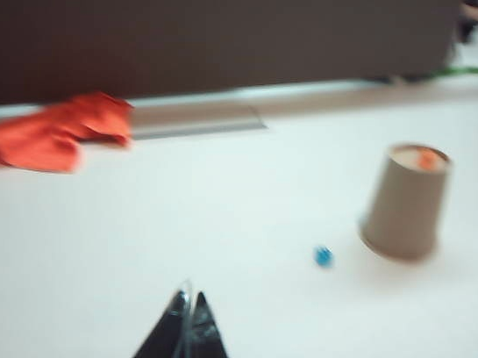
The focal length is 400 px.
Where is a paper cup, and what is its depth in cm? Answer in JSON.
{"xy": [398, 230], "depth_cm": 35.4}
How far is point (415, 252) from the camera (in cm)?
36.5
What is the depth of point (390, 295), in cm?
33.5
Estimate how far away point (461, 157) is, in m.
0.545
